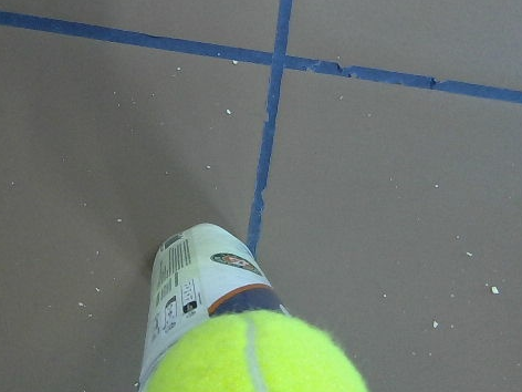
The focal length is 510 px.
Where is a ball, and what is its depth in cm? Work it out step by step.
Location: (254, 364)
Edge pixels: (158, 364), (353, 364)
Span in pixels = 353 - 158 = 195 px
True span: about 5.9 cm
Depth = focal length * true span / span in pixels = 510 * 5.9 / 195 = 15.4 cm
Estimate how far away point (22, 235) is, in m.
0.384
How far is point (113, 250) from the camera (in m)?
0.391
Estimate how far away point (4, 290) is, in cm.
38.5
